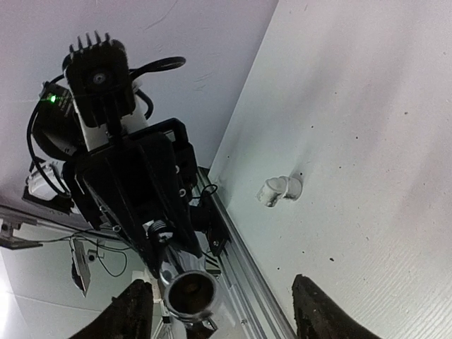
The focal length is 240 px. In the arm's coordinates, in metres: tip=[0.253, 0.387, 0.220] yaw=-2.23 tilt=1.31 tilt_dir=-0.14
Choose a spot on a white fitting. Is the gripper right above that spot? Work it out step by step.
White fitting: at (279, 189)
Spot straight below the gripper: (411, 269)
Error right in the picture ~ -0.150 m
Error up in the picture ~ 0.152 m
Picture right, in the arm's axes = (cos(yaw), sin(yaw)) = (cos(-2.23), sin(-2.23)) = (-0.612, -0.790)
Picture up, in the arm's axes = (-sin(yaw), cos(yaw)) = (0.790, -0.612)
Move = error right * picture right + error up * picture up = -0.150 * (-0.612, -0.790) + 0.152 * (0.790, -0.612) = (0.212, 0.025) m
New position = tip + move = (0.253, 0.387) + (0.212, 0.025) = (0.465, 0.412) m
Length of the move = sqrt(0.212**2 + 0.025**2) = 0.213 m
Lined up (within 0.02 m)? 0.213 >= 0.02, so no
